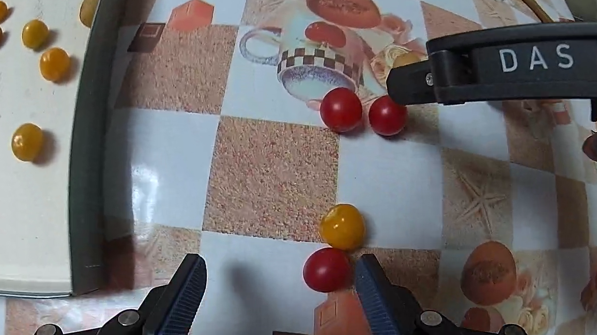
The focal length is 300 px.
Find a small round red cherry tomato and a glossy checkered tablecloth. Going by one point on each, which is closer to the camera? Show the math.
Small round red cherry tomato: at (327, 269), depth ≈ 13.0 cm
Glossy checkered tablecloth: at (272, 161), depth ≈ 15.6 cm
Compare the depths: 13.0 < 15.6
Closer: small round red cherry tomato
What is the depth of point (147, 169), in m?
0.15
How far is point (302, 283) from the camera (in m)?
0.14
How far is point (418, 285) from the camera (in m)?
0.15
